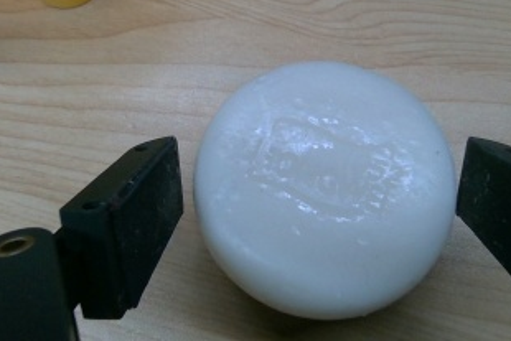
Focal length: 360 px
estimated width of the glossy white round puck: 2.4 inches.
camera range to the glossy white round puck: 3.2 inches.
